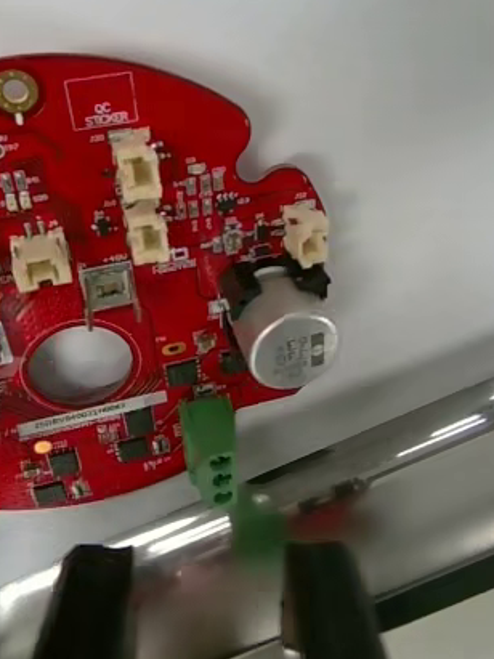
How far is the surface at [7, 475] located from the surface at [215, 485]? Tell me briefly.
About 4.1 cm, straight-line.
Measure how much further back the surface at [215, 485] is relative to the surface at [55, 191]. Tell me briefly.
3.1 cm behind.
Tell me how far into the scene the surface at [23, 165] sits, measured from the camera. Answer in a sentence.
I'd estimate 8.7 cm.
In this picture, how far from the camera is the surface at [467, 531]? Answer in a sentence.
The surface at [467, 531] sits about 13.2 cm away.
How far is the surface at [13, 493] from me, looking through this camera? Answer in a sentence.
It's roughly 12.7 cm from the lens.
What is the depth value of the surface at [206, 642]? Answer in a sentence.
It's about 12.6 cm away.
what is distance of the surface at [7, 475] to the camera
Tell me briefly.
Roughly 12.4 cm.
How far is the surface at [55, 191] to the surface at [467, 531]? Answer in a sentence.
It comes to 10.3 cm.
